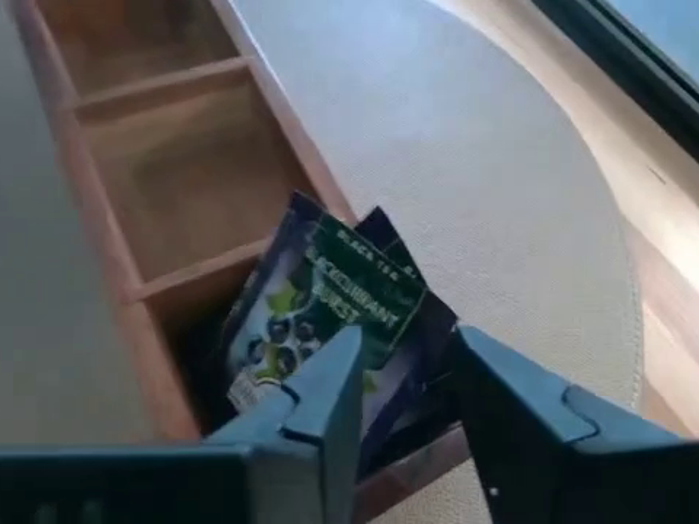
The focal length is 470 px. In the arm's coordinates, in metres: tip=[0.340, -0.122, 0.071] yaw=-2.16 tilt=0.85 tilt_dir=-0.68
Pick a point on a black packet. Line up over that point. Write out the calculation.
Black packet: at (319, 297)
Where the gripper would land: (417, 342)
Offset right in the image: about -0.023 m
Offset up in the image: about 0.015 m
Image right, in the arm's axes = (cos(yaw), sin(yaw)) = (cos(-2.16), sin(-2.16)) = (-0.556, -0.831)
Image up, in the arm's axes = (-sin(yaw), cos(yaw)) = (0.831, -0.556)
Move = offset right * image right + offset up * image up = -0.023 * (-0.556, -0.831) + 0.015 * (0.831, -0.556) = (0.025, 0.011) m
Target = tip + move = (0.340, -0.122) + (0.025, 0.011) = (0.365, -0.111) m
Length of the move = sqrt(0.025^2 + 0.011^2) = 0.027 m
Lined up before the move (within 0.02 m)? 0.027 >= 0.02, so no
